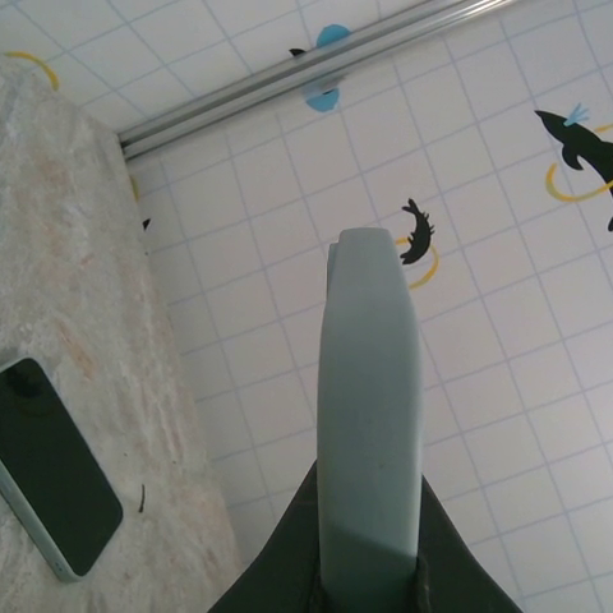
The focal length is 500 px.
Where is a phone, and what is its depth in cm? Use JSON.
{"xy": [9, 414], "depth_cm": 31.9}
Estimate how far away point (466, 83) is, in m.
0.650
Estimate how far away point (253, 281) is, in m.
0.667
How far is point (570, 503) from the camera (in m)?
0.595
